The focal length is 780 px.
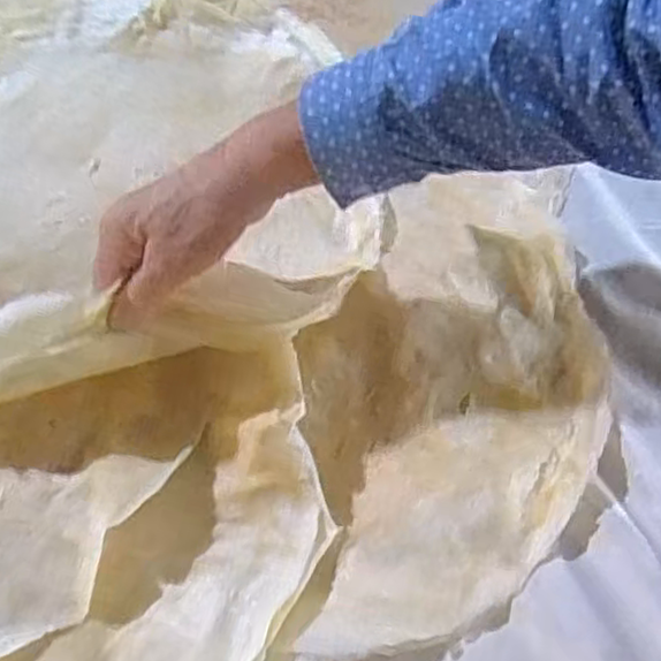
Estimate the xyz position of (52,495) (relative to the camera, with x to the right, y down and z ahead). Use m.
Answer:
(-0.163, 0.098, 0.457)

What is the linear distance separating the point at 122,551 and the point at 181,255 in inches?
6.88

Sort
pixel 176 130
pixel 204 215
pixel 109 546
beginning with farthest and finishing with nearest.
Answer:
pixel 176 130 → pixel 109 546 → pixel 204 215

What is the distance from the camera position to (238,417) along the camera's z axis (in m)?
0.47

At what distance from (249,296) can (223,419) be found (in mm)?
83

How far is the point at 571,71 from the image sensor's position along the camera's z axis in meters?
0.34

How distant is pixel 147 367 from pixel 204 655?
173 millimetres

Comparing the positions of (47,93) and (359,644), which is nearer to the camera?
(359,644)

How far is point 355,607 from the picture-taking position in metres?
0.43

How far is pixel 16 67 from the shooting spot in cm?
58.1

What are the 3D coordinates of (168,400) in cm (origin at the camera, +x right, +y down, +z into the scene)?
(-10.0, 4.4, 48.4)

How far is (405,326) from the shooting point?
0.50 m

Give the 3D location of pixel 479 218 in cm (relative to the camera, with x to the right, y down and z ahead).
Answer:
(10.0, -7.4, 52.4)

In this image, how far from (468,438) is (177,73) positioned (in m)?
0.34

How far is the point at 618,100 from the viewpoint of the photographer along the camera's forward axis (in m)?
0.34

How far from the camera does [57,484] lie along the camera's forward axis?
1.504 feet

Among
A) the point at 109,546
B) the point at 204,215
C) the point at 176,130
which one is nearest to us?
the point at 204,215

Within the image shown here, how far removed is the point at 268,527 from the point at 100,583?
0.326 feet

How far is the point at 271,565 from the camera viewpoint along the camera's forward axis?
1.461ft

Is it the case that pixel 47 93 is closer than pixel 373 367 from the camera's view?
No

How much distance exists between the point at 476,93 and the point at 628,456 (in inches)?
9.30

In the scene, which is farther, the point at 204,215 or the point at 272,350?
the point at 272,350

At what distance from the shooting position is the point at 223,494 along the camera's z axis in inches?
18.37
